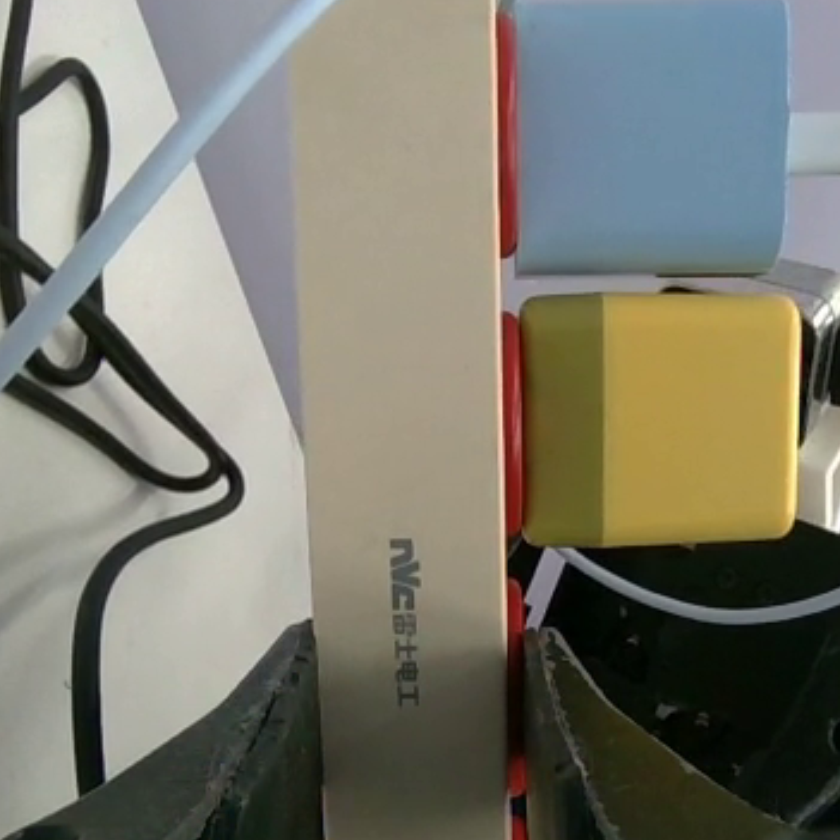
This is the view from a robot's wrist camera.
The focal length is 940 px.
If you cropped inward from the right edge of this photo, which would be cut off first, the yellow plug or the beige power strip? The yellow plug.
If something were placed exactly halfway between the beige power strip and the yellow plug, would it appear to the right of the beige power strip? Yes.
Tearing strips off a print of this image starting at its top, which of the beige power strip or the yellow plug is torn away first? The beige power strip.
